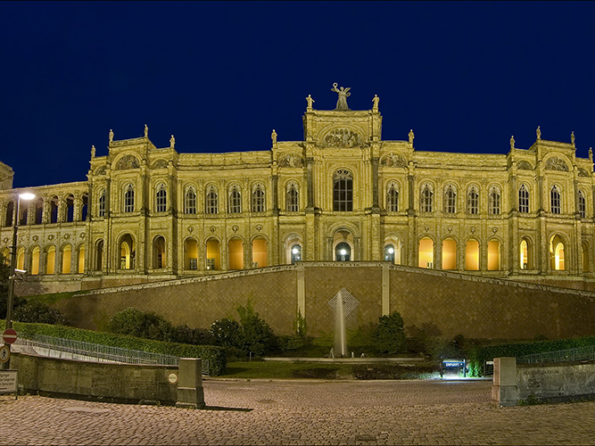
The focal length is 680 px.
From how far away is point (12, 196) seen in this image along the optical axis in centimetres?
7160

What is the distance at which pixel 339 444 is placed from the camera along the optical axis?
15.0 meters

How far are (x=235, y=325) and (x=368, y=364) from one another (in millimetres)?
9407

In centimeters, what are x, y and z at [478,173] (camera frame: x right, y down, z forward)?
(1670, -457, 6219)

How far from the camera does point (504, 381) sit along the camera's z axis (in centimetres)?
1968

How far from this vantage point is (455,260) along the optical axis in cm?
6225

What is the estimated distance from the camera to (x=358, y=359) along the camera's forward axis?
1544 inches

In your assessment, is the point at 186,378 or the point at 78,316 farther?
the point at 78,316

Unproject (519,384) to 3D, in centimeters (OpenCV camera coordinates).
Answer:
(660, 481, 1994)

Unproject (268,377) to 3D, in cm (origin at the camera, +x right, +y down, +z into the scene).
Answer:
(-135, 742, 3302)

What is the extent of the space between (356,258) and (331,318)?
41.6ft

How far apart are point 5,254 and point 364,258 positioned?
35494 millimetres

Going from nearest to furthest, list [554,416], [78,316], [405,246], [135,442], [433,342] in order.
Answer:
[135,442] → [554,416] → [433,342] → [78,316] → [405,246]

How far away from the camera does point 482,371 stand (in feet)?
108

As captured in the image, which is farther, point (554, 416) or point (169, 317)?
point (169, 317)

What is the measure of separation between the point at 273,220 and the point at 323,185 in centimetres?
544

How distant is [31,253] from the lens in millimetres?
70181

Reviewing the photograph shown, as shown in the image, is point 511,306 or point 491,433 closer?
point 491,433

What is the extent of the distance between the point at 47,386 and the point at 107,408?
319 centimetres

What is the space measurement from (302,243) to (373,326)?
15.0 meters

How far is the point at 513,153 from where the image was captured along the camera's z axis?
202 feet

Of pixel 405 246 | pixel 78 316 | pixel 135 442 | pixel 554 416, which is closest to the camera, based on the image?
pixel 135 442

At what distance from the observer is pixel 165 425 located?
675 inches
